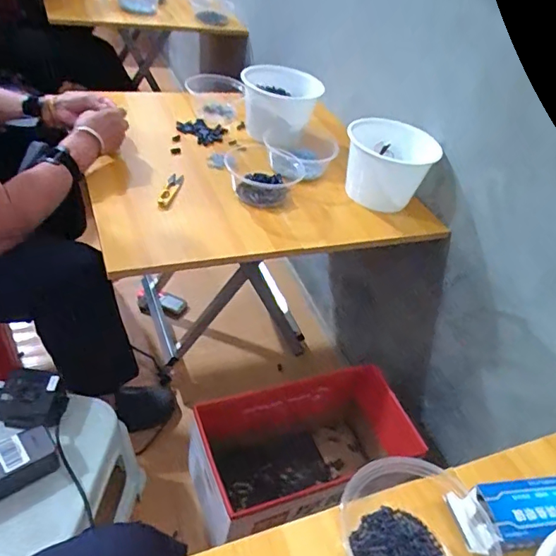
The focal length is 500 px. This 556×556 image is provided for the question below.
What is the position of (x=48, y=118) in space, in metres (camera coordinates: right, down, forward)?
(-0.471, -0.326, 1.031)

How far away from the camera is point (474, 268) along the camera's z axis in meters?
0.884

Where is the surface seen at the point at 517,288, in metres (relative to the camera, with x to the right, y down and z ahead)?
(0.388, 0.018, 0.814)

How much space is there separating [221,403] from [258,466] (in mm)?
176

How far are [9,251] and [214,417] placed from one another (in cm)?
47.2

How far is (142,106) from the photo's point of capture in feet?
3.497

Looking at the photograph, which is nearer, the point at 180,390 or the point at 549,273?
the point at 549,273

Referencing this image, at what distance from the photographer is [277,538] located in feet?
1.504

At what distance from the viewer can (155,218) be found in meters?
0.827

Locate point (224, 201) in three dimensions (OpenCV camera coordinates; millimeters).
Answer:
(-97, -137, 903)

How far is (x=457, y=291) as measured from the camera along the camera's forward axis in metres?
0.923

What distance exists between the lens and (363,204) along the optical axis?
96.1cm

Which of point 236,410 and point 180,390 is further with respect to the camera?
point 180,390

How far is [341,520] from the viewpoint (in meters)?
0.474

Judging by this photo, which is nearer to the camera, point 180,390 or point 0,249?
point 0,249

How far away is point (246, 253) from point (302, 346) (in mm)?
646

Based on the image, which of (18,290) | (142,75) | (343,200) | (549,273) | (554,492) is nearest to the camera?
(554,492)

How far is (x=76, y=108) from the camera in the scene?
103.5cm

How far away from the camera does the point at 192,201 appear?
2.912 feet

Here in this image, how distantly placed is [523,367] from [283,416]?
0.471 metres

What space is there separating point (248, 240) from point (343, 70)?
2.456ft

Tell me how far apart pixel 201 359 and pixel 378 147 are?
2.256 feet

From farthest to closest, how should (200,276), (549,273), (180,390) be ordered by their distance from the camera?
(200,276) > (180,390) > (549,273)
